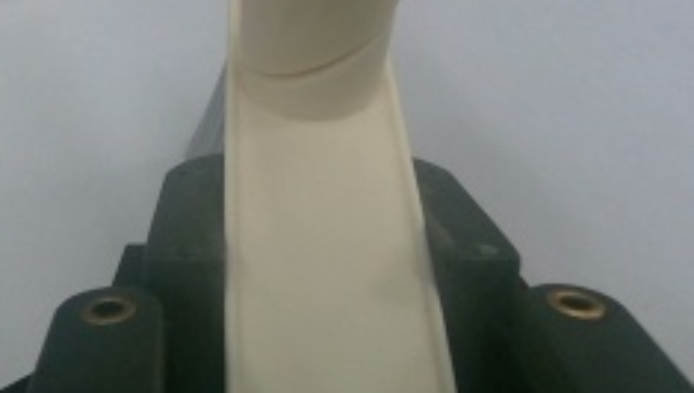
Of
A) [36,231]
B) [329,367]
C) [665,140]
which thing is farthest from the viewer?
[665,140]

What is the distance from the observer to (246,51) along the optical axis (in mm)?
96

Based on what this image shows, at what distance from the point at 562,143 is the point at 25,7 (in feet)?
0.67

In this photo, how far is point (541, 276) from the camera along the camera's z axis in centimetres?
18.7

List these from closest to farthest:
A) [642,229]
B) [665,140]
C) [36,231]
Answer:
[36,231], [642,229], [665,140]

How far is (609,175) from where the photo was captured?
21.2 cm

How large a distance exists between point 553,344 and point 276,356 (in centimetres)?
3.0

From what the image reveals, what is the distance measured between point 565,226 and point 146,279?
0.15 m

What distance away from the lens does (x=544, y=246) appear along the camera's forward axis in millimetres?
194

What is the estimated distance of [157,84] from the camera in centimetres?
22.0

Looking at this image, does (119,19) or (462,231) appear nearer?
(462,231)

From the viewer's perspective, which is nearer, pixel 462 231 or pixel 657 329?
pixel 462 231

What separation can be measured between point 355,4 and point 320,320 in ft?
0.14

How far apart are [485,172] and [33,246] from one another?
13.9cm

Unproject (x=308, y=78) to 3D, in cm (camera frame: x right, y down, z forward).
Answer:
(-0.6, -1.7, 9.4)

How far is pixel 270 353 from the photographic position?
74 millimetres

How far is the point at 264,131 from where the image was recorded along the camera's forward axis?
94mm

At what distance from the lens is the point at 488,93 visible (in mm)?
231

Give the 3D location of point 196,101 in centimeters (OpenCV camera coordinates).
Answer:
(-5.2, -3.2, 21.6)

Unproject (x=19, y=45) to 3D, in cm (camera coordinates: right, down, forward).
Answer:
(-12.2, -5.6, 22.6)

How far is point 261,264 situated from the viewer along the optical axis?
8.1cm

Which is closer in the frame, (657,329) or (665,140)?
(657,329)

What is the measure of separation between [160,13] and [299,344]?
0.20 metres
